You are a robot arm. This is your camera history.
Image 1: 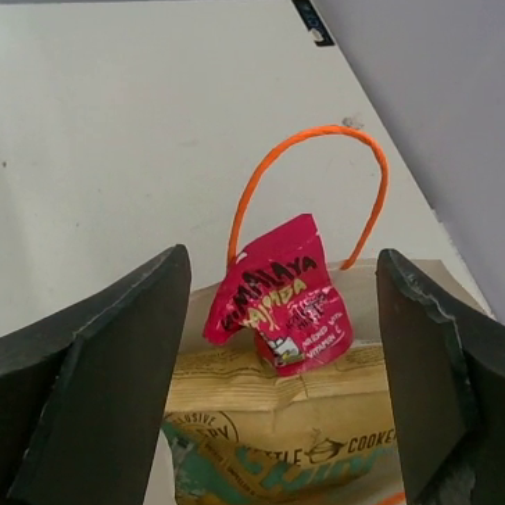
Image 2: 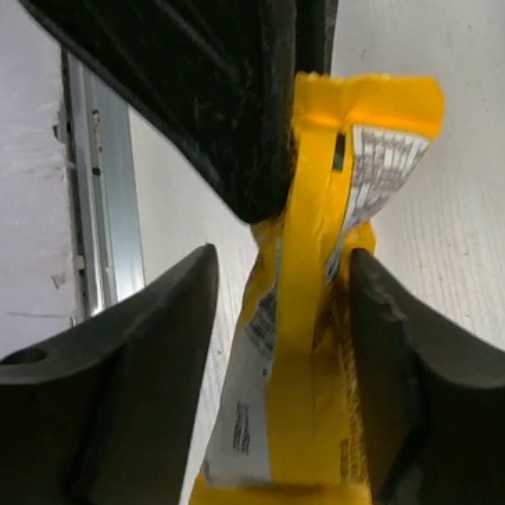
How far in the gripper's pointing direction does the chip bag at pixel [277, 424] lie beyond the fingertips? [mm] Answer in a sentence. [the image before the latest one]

The fingertips would draw even with the chip bag at pixel [277, 424] after a forward move of 12 mm.

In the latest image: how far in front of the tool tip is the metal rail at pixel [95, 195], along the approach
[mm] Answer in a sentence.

Along the gripper's pointing direction, the metal rail at pixel [95, 195] lies ahead of the fingertips by 140 mm.

